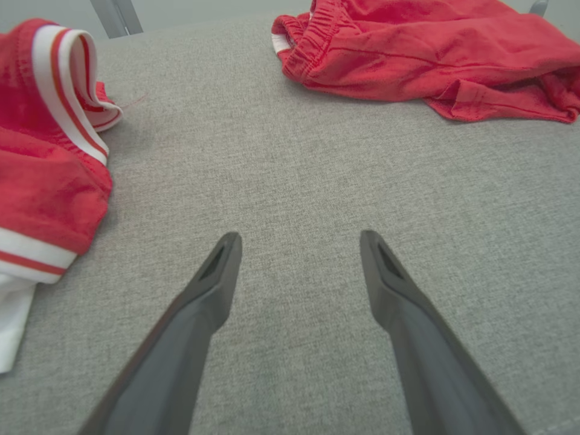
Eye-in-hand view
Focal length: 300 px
> Pixel (x=547, y=344) — depth?
(1) 12.2 cm (2) 5.2 cm (3) 7.9 cm
(1)
> What distance is pixel (x=138, y=191) from the camera at?
(1) 16.6 cm (2) 36.6 cm
(1)
> Estimate the distance that separates pixel (x=109, y=177) and pixel (x=545, y=379).
(1) 3.2 cm (2) 11.9 cm (3) 22.9 cm (4) 6.1 cm
(3)
